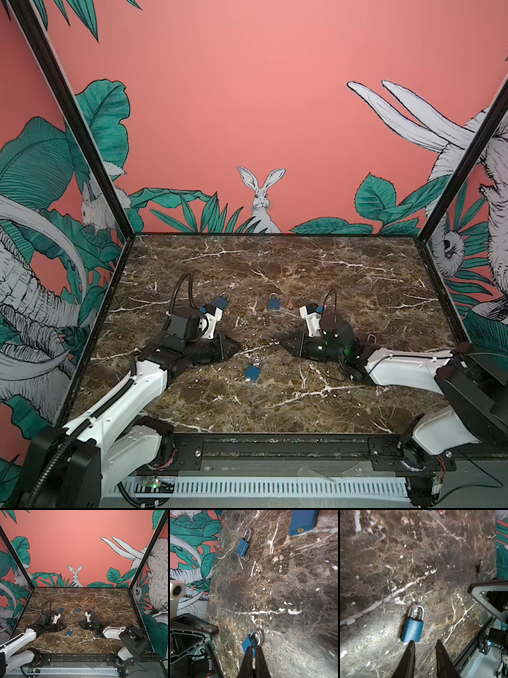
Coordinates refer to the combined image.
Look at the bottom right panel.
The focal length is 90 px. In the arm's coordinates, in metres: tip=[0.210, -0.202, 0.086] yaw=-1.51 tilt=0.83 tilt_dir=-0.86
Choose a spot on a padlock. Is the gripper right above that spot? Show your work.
Padlock: at (412, 627)
Going straight down, the gripper lands at: (392, 624)
Offset right in the image ≈ 0.029 m
Offset up in the image ≈ -0.009 m
Image right, in the arm's axes = (cos(yaw), sin(yaw)) = (cos(-1.51), sin(-1.51)) = (0.061, -0.998)
Image up, in the arm's axes = (-sin(yaw), cos(yaw)) = (0.998, 0.061)
Move = offset right × image right + offset up × image up = 0.029 × (0.061, -0.998) + (-0.009) × (0.998, 0.061) = (-0.007, -0.029) m
Goal = tip + move = (0.210, -0.202) + (-0.007, -0.029) = (0.203, -0.231) m
Length of the move = √((-0.007)² + (-0.029)²) = 0.030 m
Lined up (within 0.02 m)? 0.030 ≥ 0.02, so no
